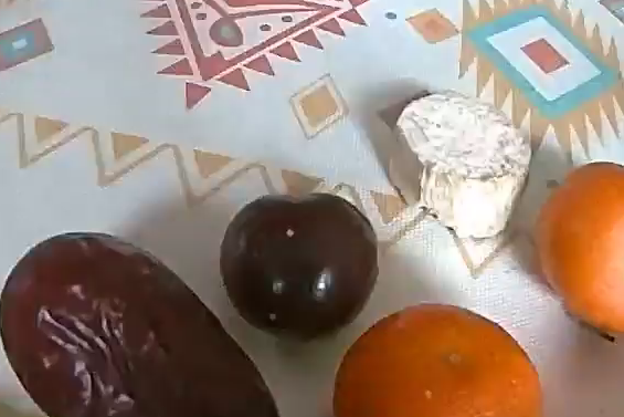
Question: 6 cm: is the dark round plum-like fruit located at (298, 257) wider than that? Write 1 for yes and 0 for no.
Answer: 0

Question: camera to the wrinkled red-brown date located at (108, 342) distance pls
Answer: Roughly 9.6 cm.

